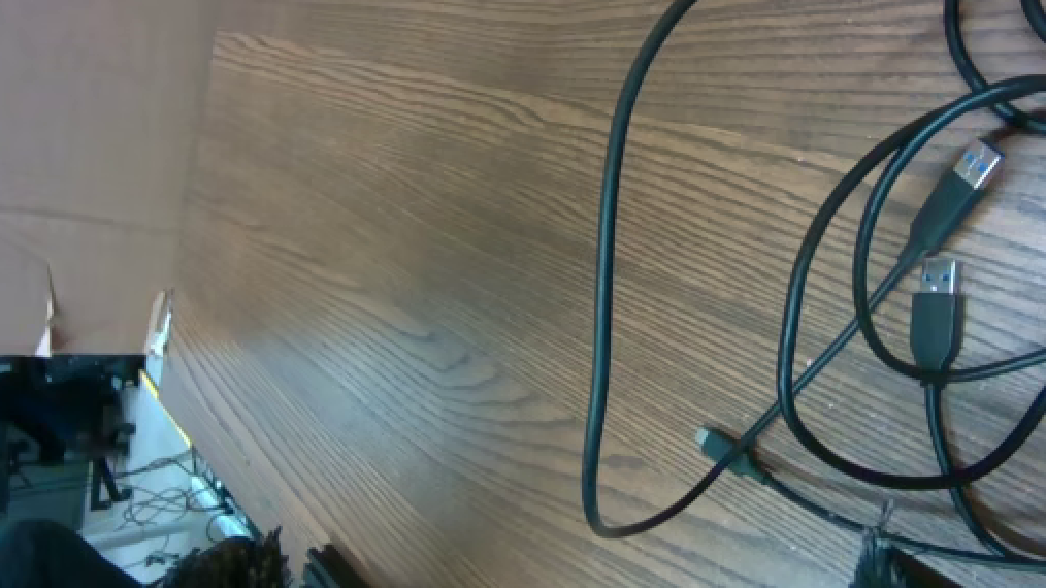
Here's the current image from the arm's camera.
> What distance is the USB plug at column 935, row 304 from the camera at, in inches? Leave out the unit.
9.8
